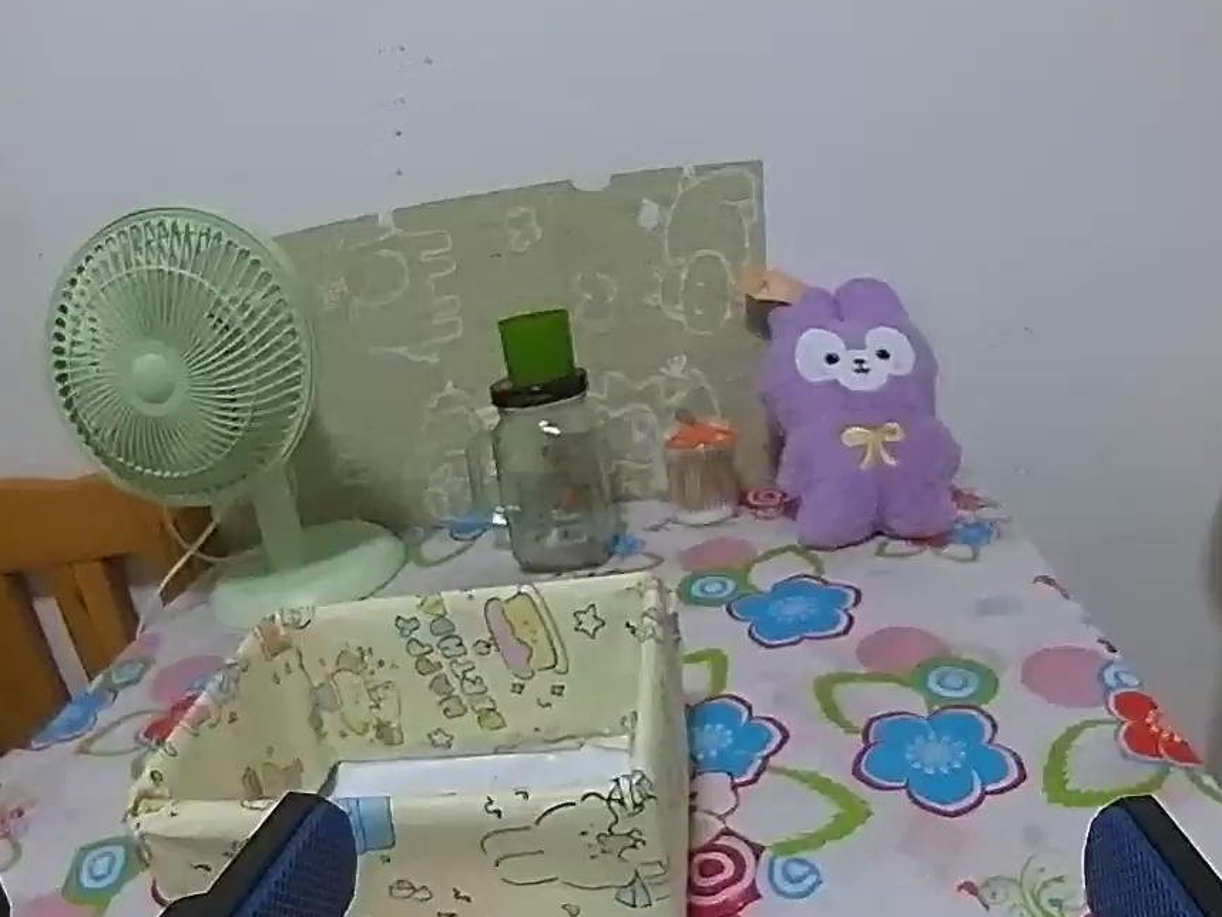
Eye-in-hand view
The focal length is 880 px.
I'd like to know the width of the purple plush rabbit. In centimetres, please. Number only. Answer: 12.0
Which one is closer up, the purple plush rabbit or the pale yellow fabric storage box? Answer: pale yellow fabric storage box
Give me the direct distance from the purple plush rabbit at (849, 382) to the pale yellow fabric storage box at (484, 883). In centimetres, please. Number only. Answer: 46.6
